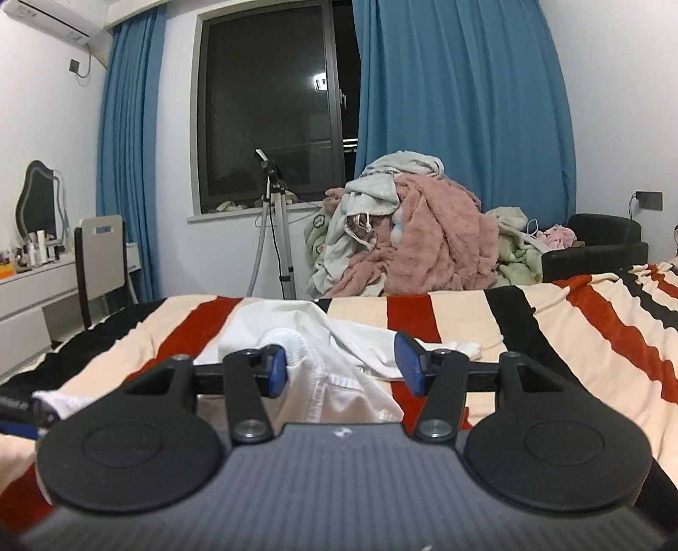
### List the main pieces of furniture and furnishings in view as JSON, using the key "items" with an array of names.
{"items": ["bed", "desk", "chair", "armchair", "mirror", "curtains"]}

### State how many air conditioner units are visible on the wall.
One air conditioner

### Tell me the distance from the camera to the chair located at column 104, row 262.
3.6 feet

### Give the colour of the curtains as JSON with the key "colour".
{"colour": "blue"}

